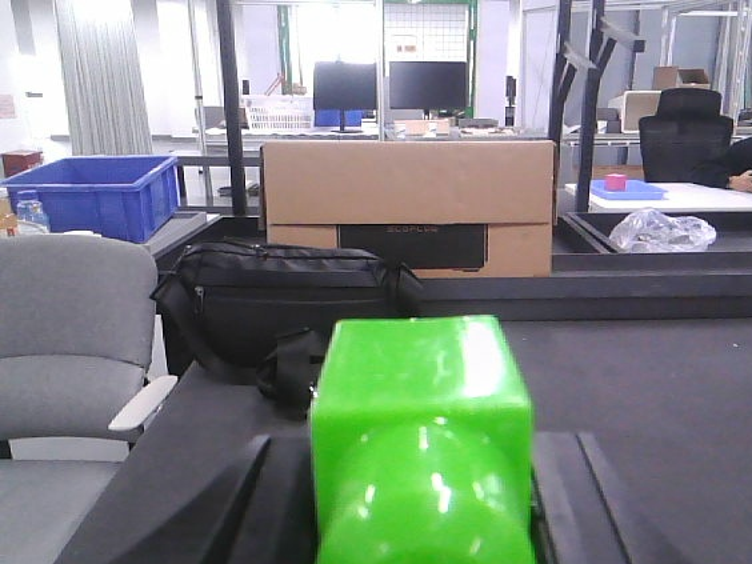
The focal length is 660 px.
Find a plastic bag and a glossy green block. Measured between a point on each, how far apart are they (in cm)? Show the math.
Plastic bag: pixel (644, 232), depth ≈ 174.4 cm
Glossy green block: pixel (422, 414), depth ≈ 8.5 cm
Offset in the image plane ≈ 63.7 cm
Depth offset = 174.4 - 8.5 = 165.9 cm
Distance = √(offset in the image plane² + depth offset²) = √(63.7² + 165.9²) = 177.7 cm
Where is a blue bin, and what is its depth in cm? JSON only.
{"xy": [114, 196], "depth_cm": 147.9}
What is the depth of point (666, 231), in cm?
173.6
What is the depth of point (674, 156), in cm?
293.5
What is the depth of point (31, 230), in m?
1.355
